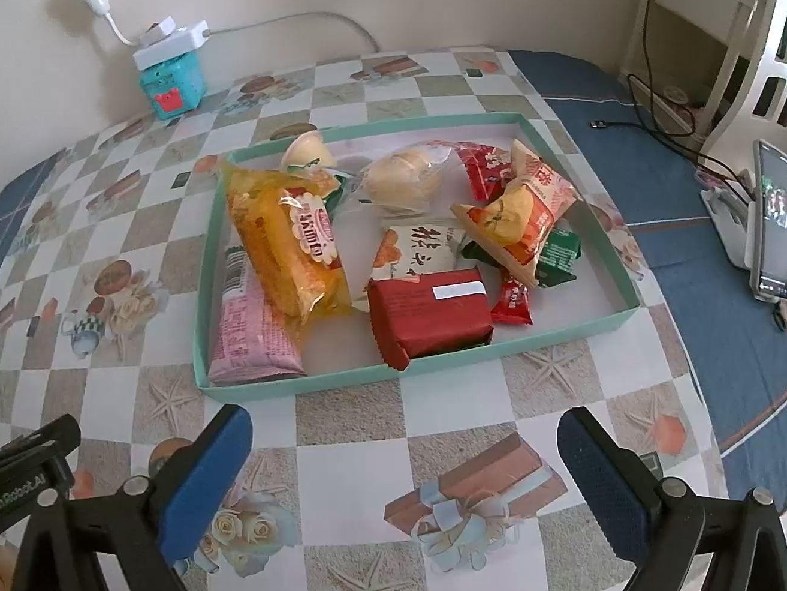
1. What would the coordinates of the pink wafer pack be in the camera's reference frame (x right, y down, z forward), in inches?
(-3.5, 0.8, 8.0)
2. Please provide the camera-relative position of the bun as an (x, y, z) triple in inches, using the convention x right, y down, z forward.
(0.1, -3.3, 9.9)
